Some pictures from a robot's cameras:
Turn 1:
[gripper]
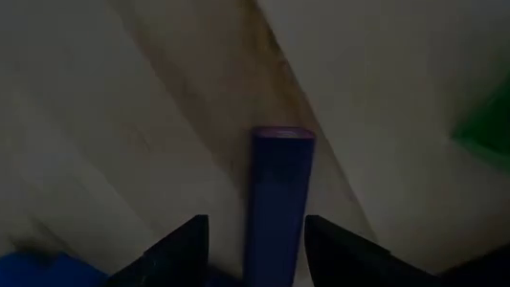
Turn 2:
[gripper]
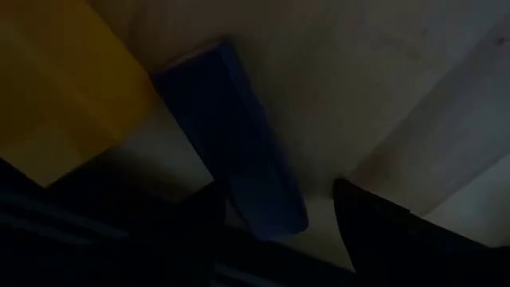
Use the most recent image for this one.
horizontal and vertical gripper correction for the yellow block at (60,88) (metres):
0.05 to the left / 0.05 up
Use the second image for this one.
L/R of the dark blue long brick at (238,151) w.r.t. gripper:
left
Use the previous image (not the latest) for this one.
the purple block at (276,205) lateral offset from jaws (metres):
0.01 to the right
